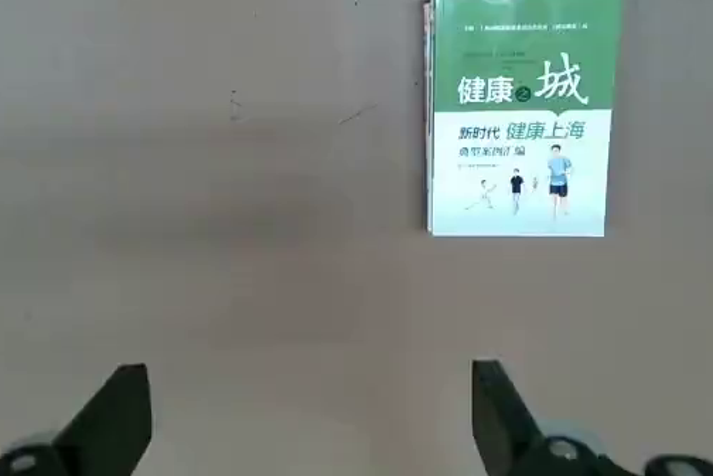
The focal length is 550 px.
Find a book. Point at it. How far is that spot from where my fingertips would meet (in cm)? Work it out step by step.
Where the fingertips would meet: at (315, 364), depth ≈ 15.6 cm
Book: at (521, 60), depth ≈ 51.9 cm
Ahead = object depth - fingertip depth = 51.9 - 15.6 = 36.3 cm
Right of the fingertips ≈ 17.5 cm
Down from the fingertips ≈ -16.1 cm
Total distance = sqrt(ahead^2 + right^2 + down^2) = sqrt(36.3^2 + 17.5^2 + (-16.1)^2) = 43.4 cm
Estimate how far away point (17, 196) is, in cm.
60.6
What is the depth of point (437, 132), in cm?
53.6
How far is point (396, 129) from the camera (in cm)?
57.8
